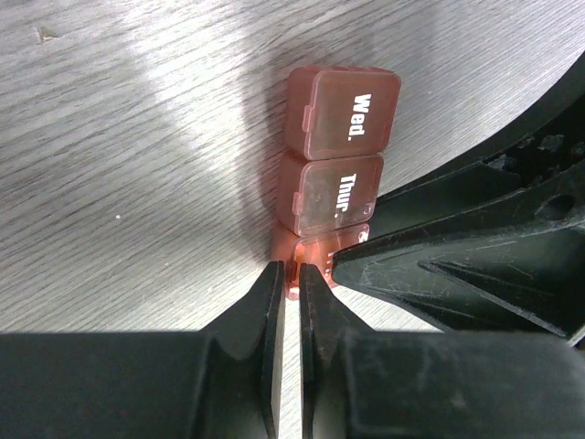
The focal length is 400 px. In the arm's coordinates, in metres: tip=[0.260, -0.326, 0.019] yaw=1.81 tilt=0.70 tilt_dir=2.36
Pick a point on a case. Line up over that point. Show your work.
Case: at (343, 98)
Going straight down, the gripper lands at: (260, 245)
Error right in the picture ≈ 0.019 m
Error up in the picture ≈ 0.062 m
Picture right, in the arm's axes = (cos(yaw), sin(yaw)) = (cos(1.81), sin(1.81)) = (-0.237, 0.972)
Picture up, in the arm's axes = (-sin(yaw), cos(yaw)) = (-0.972, -0.237)
Move = error right · picture right + error up · picture up = 0.019 · (-0.237, 0.972) + 0.062 · (-0.972, -0.237) = (-0.065, 0.004) m
New position = tip + move = (0.260, -0.326) + (-0.065, 0.004) = (0.195, -0.322) m
Length of the move = √((-0.065)² + 0.004²) = 0.065 m
Already lined up (within 0.02 m)? 0.065 ≥ 0.02, so no
